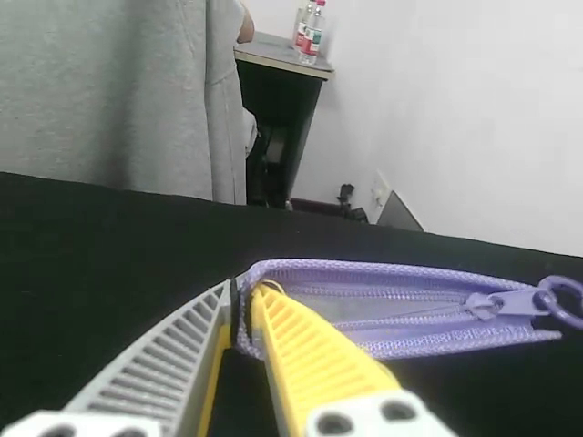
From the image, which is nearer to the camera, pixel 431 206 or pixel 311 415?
pixel 311 415

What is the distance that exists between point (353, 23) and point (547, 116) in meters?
1.013

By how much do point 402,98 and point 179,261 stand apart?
153.2 cm

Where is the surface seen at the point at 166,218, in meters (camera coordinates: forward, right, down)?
(0.445, -0.124, 0.005)

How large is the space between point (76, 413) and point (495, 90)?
1.364 m

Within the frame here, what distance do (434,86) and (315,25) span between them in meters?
0.610

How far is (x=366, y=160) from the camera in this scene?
6.522ft

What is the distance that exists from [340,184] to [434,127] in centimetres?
67.2

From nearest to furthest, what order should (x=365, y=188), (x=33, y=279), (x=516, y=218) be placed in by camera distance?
(x=33, y=279), (x=516, y=218), (x=365, y=188)

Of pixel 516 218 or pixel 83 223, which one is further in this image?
pixel 516 218

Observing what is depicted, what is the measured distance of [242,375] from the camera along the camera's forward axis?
30.0 centimetres

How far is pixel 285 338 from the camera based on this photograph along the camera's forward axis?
0.351 feet

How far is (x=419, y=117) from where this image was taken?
158.4 centimetres

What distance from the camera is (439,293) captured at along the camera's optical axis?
0.640ft

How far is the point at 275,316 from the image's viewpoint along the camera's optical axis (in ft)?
0.389

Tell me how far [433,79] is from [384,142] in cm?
35.1

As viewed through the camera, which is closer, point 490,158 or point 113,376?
point 113,376

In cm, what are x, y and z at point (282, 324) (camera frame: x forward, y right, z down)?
(11.3, 0.0, 3.0)

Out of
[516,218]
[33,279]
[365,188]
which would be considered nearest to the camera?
[33,279]

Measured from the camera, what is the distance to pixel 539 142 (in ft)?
3.330

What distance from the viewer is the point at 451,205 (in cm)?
132.7

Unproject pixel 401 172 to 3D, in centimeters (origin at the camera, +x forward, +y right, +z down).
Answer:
(166.9, 48.2, -16.5)

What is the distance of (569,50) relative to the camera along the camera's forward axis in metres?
0.965
